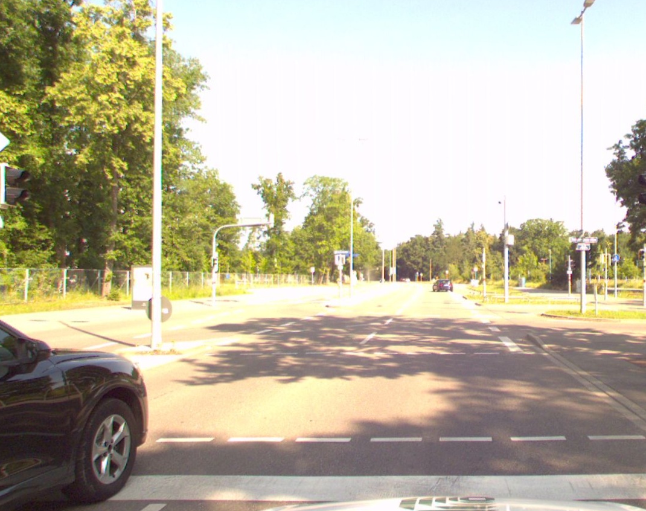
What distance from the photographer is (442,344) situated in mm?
13088

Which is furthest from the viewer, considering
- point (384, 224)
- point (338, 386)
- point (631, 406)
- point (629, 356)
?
point (384, 224)

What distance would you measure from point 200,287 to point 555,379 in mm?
53390

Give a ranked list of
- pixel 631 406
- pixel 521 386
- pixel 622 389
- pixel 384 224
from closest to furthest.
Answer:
pixel 631 406 → pixel 622 389 → pixel 521 386 → pixel 384 224

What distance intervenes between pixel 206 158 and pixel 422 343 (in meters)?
48.2

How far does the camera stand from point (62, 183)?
39.4 metres

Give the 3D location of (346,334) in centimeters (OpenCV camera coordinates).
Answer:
(76, 215, 1610)

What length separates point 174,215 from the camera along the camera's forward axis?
5749 centimetres

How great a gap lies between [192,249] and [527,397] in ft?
174

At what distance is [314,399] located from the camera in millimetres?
7500

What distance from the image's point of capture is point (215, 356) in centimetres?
1244

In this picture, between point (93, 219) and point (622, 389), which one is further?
point (93, 219)

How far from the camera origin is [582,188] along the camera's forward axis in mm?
21955

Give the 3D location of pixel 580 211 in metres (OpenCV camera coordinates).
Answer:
(10.28, -1.74, 21.86)

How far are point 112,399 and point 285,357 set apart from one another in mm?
7134

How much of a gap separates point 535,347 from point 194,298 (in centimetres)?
3912

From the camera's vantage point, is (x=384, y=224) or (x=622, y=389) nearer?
(x=622, y=389)

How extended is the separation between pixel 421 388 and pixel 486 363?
2606 mm

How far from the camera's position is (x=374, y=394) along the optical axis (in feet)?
25.1

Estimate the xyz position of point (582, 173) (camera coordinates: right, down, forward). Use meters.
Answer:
(10.42, -3.27, 21.99)

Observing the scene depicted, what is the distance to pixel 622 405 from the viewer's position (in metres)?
6.29

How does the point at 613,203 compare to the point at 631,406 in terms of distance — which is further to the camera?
the point at 613,203

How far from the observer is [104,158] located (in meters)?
35.1
